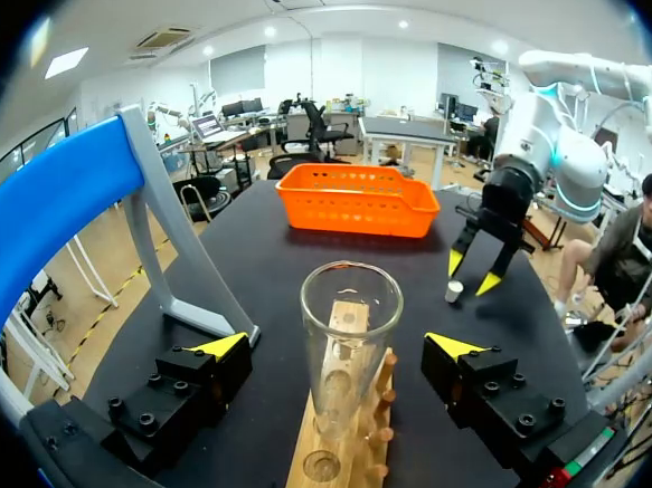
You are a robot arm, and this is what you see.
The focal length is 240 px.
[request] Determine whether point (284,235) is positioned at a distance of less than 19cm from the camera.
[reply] No.
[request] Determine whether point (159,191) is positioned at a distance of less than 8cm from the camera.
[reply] No.
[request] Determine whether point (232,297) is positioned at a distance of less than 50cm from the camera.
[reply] Yes.
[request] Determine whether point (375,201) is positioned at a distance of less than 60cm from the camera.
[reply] Yes.
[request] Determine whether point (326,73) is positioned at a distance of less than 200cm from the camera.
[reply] No.
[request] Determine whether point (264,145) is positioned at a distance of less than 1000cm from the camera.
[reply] Yes.
